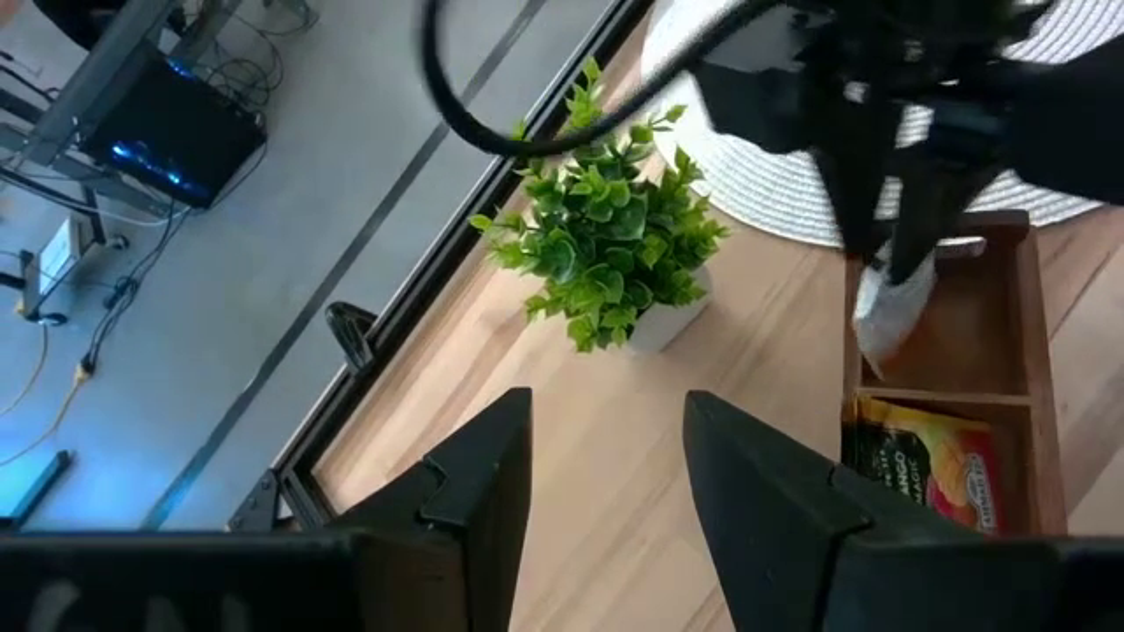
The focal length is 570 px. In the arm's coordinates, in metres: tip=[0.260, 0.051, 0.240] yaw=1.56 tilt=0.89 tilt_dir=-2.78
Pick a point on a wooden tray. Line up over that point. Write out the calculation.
Wooden tray: pixel (966, 371)
Spot straight below the gripper: (773, 536)
Offset right in the picture ≈ 0.107 m
Offset up in the picture ≈ 0.072 m
Picture right, in the arm's axes = (cos(yaw), sin(yaw)) = (cos(1.56), sin(1.56)) = (0.011, 1.000)
Picture up, in the arm's axes = (-sin(yaw), cos(yaw)) = (-1.000, 0.011)
Move = offset right · picture right + offset up · picture up = 0.107 · (0.011, 1.000) + 0.072 · (-1.000, 0.011) = (-0.071, 0.108) m
New position = tip + move = (0.260, 0.051) + (-0.071, 0.108) = (0.189, 0.159) m
Distance to move = √((-0.071)² + 0.108²) = 0.129 m
Lined up before the move (within 0.02 m)? 0.129 ≥ 0.02, so no
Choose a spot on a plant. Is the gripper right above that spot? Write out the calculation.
Plant: pixel (615, 237)
Spot straight below the gripper: (773, 536)
Offset right in the picture ≈ -0.036 m
Offset up in the picture ≈ 0.122 m
Picture right, in the arm's axes = (cos(yaw), sin(yaw)) = (cos(1.56), sin(1.56)) = (0.011, 1.000)
Picture up, in the arm's axes = (-sin(yaw), cos(yaw)) = (-1.000, 0.011)
Move = offset right · picture right + offset up · picture up = -0.036 · (0.011, 1.000) + 0.122 · (-1.000, 0.011) = (-0.122, -0.035) m
New position = tip + move = (0.260, 0.051) + (-0.122, -0.035) = (0.138, 0.016) m
Distance to move = √((-0.122)² + (-0.035)²) = 0.127 m
Lined up (within 0.02 m)? 0.127 ≥ 0.02, so no
